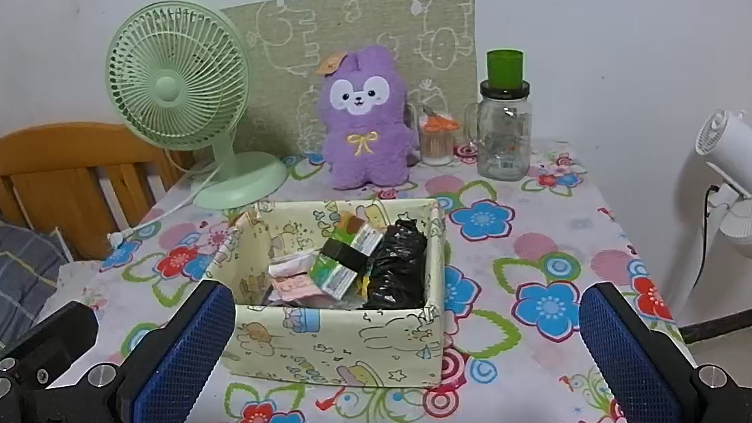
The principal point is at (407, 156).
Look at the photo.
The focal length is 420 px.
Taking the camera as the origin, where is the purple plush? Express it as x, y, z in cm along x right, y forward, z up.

(-5.3, 61.3, 3.3)

